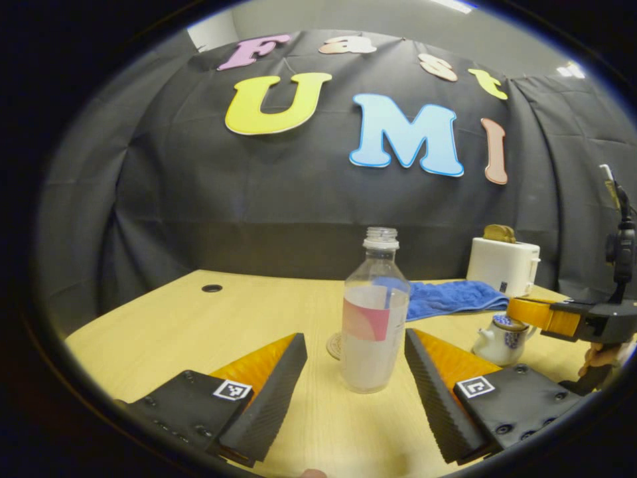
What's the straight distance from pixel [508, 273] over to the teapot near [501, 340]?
384mm
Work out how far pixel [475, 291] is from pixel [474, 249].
220mm
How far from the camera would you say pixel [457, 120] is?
535mm
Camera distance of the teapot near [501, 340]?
166mm
